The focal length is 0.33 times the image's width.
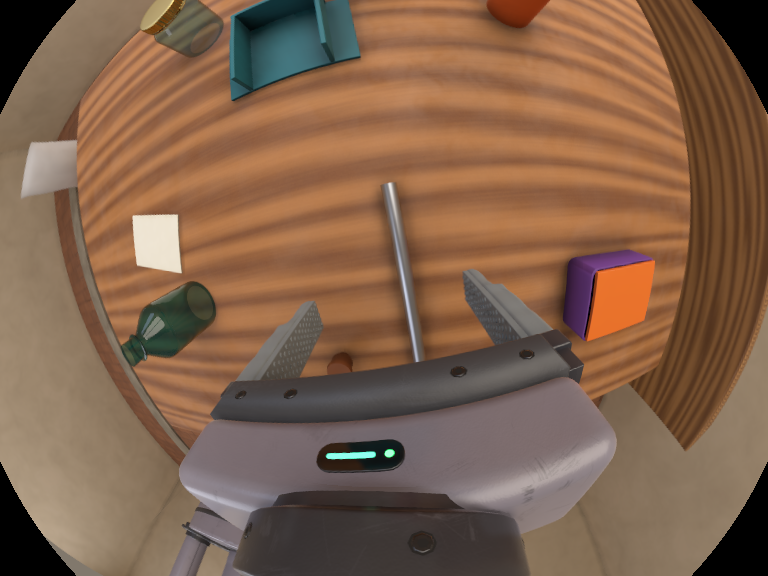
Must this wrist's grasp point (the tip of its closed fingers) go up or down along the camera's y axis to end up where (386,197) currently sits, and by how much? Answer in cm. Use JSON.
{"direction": "up", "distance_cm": 9.2}

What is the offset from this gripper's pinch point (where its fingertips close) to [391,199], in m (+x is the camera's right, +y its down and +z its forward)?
(0.002, -0.090, 0.035)

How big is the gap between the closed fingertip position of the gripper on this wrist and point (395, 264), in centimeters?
7.1

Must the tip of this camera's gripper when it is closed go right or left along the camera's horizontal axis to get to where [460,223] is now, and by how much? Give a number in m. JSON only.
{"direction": "right", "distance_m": 0.072}

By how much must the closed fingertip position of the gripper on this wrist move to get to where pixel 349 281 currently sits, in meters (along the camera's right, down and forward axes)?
(-0.041, -0.016, 0.081)

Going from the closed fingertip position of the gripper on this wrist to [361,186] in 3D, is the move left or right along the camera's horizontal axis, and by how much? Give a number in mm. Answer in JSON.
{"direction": "left", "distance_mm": 26}

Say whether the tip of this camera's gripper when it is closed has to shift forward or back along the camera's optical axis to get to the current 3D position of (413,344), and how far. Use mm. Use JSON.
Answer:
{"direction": "forward", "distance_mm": 88}

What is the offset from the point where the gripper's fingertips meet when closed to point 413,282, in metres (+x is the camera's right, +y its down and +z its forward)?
(0.025, -0.015, 0.066)

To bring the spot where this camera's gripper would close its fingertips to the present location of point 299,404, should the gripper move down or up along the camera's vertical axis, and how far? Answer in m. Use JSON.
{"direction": "down", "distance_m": 0.024}

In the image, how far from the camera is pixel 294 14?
0.152 meters

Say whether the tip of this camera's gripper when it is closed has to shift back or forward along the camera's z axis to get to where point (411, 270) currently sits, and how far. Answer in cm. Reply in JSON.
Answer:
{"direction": "forward", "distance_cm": 6.2}

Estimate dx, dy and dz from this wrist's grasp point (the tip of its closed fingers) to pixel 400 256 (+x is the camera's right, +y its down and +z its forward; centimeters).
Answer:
(1.1, -3.9, 5.4)

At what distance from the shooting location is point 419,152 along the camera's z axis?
8.60 inches

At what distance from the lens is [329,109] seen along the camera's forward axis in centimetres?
20.5

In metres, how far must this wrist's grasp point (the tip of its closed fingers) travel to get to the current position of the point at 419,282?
0.087

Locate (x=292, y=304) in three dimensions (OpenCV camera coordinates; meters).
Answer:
(-0.105, 0.019, 0.279)

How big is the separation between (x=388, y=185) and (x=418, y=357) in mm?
185

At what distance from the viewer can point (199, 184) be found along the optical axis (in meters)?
0.231
